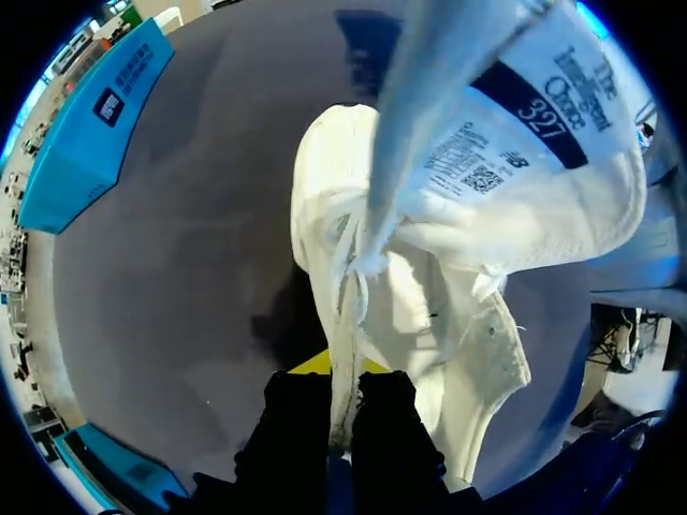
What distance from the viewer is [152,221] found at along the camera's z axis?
17.6 cm

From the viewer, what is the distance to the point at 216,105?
19.2cm

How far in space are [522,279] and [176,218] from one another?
34.7 cm

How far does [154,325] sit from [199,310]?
0.223 feet

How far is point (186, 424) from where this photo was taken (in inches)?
6.04

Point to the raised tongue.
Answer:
[515, 119]

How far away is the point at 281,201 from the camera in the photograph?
17.9 centimetres

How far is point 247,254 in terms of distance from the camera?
174 mm

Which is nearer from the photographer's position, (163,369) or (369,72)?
(163,369)

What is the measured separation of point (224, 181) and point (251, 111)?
89 millimetres

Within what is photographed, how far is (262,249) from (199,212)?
77 millimetres

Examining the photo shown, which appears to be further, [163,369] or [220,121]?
[220,121]

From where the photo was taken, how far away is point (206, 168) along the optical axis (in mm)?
182

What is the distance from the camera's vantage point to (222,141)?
186 millimetres

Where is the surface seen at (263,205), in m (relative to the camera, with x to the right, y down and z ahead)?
(-0.066, -0.048, 0.179)

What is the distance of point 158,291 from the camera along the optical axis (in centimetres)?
16.9

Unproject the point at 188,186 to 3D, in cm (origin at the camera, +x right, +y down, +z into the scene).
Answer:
(-15.3, -7.7, 18.0)
